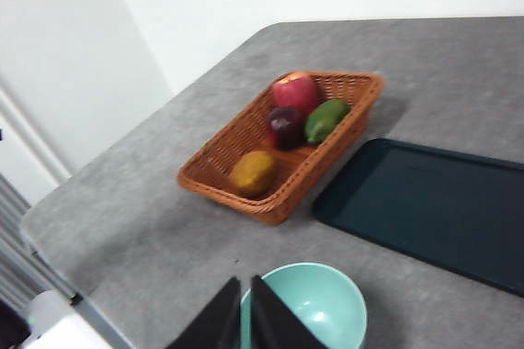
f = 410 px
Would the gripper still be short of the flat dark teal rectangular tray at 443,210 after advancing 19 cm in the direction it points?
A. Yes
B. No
A. Yes

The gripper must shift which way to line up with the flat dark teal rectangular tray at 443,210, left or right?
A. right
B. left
A. right

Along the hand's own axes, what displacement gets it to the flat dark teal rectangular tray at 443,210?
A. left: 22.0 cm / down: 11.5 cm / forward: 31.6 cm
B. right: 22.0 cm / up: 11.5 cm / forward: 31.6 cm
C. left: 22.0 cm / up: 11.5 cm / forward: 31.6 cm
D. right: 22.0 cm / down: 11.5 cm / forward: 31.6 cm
D. right: 22.0 cm / down: 11.5 cm / forward: 31.6 cm

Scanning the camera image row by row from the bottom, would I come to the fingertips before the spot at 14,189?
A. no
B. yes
B. yes

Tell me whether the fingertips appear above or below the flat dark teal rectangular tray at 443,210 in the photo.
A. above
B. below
B. below

